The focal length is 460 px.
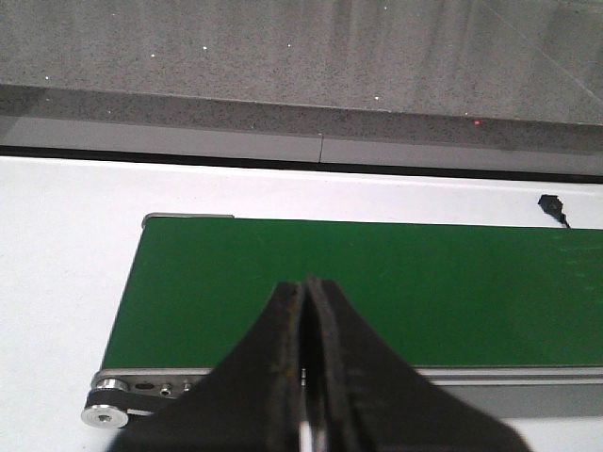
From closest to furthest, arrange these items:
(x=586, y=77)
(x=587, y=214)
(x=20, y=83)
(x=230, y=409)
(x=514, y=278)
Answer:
(x=230, y=409) → (x=514, y=278) → (x=20, y=83) → (x=587, y=214) → (x=586, y=77)

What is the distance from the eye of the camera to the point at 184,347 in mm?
314

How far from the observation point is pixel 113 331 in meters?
0.320

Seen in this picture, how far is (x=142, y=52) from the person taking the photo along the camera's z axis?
2.041 ft

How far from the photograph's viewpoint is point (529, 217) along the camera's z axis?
0.574 meters

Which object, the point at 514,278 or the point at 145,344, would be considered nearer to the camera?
the point at 145,344

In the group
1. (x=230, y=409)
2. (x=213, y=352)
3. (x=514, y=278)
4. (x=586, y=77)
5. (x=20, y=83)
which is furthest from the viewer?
(x=586, y=77)

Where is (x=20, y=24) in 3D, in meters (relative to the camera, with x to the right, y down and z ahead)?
(-0.400, -0.257, 0.660)

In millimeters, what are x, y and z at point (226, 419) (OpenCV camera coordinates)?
(-10, 28, 61)

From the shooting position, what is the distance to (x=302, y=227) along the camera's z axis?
16.52 inches

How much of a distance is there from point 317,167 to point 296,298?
0.514m

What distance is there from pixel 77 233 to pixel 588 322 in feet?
1.560

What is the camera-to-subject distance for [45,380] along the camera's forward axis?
358 mm

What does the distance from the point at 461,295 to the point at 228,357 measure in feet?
1.076

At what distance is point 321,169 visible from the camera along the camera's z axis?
24.25 inches

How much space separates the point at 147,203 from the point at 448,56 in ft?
1.639

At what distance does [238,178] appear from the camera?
583 millimetres

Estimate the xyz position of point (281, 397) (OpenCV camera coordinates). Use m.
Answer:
(-0.003, 0.028, 0.067)

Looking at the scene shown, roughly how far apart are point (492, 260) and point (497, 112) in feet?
0.809

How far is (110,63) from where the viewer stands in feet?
1.917

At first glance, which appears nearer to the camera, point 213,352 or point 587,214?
point 213,352

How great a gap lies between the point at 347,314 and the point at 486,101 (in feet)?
1.876

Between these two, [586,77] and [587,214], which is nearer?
[587,214]
